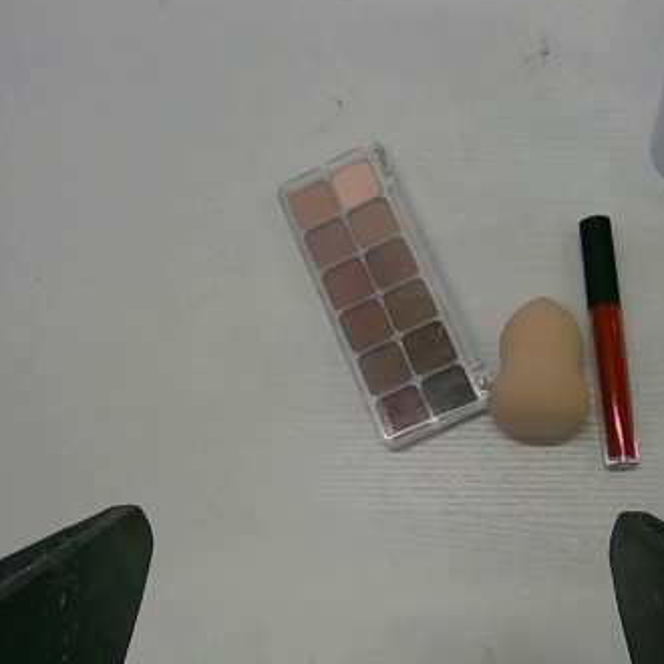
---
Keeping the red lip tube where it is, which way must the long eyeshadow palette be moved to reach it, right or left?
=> Right.
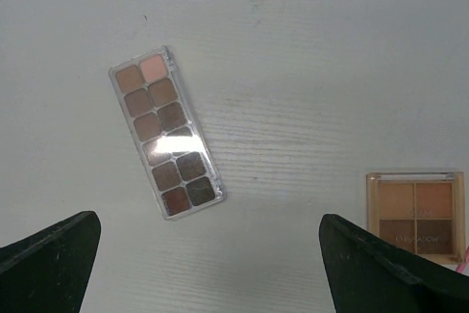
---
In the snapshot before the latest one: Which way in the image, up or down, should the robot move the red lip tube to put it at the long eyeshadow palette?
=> Down.
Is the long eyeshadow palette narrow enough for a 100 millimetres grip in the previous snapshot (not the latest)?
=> Yes.
